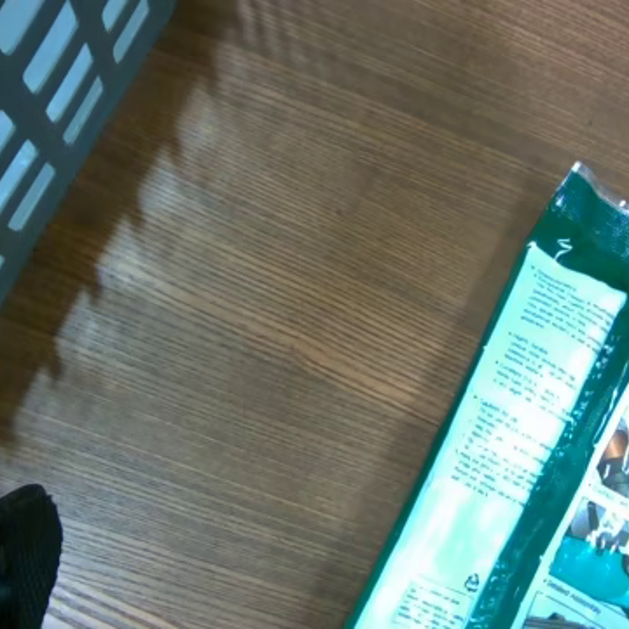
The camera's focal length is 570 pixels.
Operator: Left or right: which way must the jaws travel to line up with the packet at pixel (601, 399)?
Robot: Right.
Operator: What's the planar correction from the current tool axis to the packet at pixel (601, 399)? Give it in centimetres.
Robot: 11.6 cm to the right / 7.9 cm down.
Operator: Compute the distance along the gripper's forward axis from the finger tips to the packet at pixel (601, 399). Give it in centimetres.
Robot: 15.0 cm.
